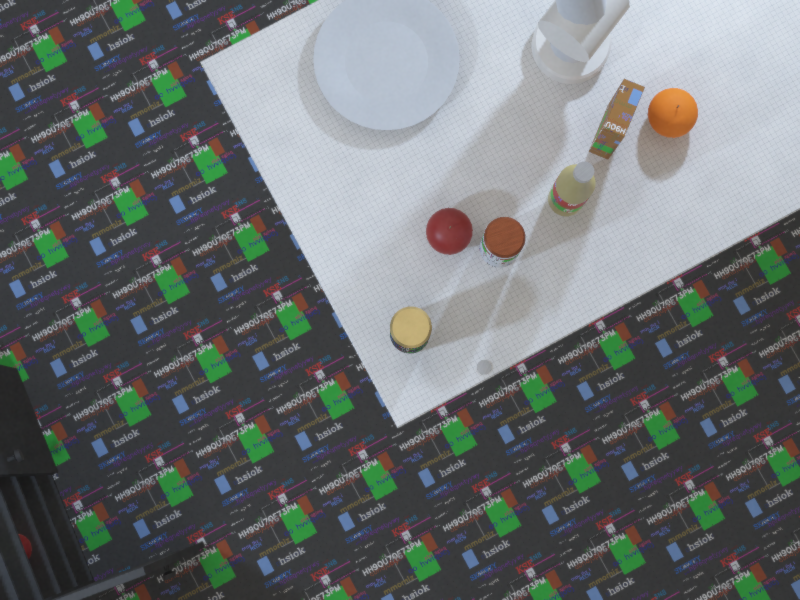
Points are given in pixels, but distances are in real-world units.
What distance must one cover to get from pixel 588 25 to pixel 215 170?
1274mm

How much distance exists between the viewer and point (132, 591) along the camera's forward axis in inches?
124.83

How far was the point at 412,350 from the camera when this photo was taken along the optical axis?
7.595ft

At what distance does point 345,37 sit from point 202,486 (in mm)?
1194

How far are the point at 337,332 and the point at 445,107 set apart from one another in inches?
36.34

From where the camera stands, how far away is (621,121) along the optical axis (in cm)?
225.4

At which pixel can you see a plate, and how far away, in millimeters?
(386, 61), 2435 millimeters

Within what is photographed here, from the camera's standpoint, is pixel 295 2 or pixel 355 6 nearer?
pixel 355 6

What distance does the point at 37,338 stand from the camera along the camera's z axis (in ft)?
10.599

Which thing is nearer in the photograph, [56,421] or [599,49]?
[599,49]

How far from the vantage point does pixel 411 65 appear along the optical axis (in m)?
2.435

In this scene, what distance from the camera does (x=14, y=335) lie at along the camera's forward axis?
10.600 feet

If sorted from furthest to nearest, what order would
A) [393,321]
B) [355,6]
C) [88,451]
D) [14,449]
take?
1. [88,451]
2. [14,449]
3. [355,6]
4. [393,321]

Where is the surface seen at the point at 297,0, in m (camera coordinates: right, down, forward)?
(-0.235, -0.687, 3.320)

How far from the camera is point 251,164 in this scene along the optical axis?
10.753 feet

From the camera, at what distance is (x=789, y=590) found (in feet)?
10.436

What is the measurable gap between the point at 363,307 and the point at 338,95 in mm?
357

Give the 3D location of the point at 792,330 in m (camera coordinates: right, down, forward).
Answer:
(0.879, 0.068, 3.244)
